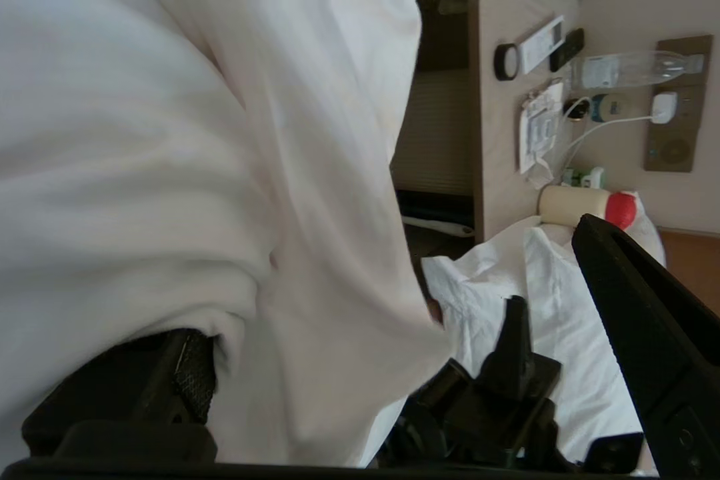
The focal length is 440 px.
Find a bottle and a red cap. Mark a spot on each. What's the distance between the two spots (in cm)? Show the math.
Bottle: at (636, 69), depth ~ 87.8 cm
Red cap: at (621, 209), depth ~ 85.6 cm
Difference in the image plane ~ 29.0 cm
Depth difference = 87.8 - 85.6 = 2.2 cm
Total distance = sqrt(difference in the image plane**2 + depth difference**2) = sqrt(29.0**2 + 2.2**2) = 29.1 cm
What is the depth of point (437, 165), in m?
0.882
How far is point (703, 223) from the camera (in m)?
0.922
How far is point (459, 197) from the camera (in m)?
0.879
